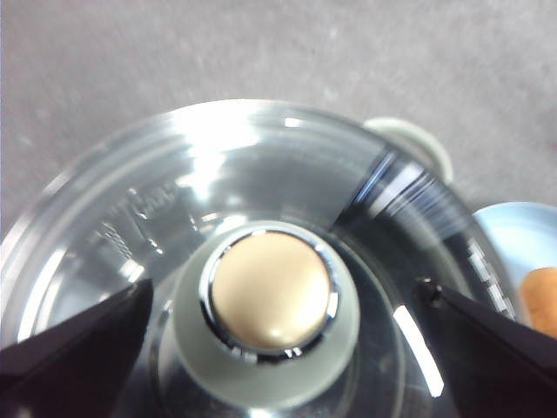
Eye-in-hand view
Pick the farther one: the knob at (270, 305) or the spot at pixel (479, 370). The knob at (270, 305)
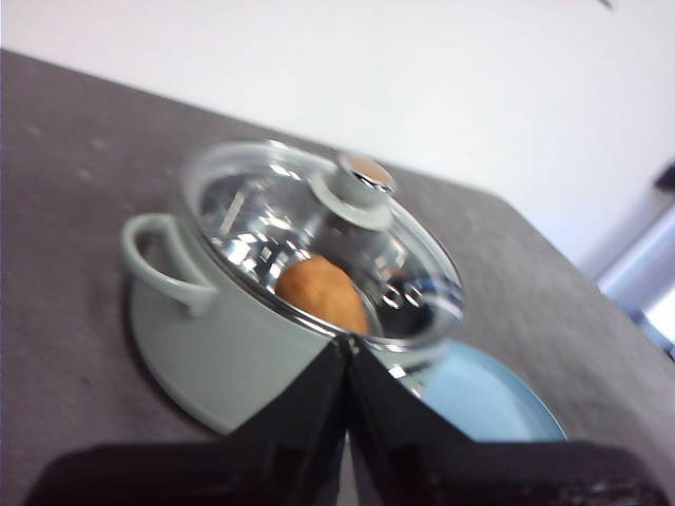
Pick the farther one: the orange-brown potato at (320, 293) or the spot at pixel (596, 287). The spot at pixel (596, 287)
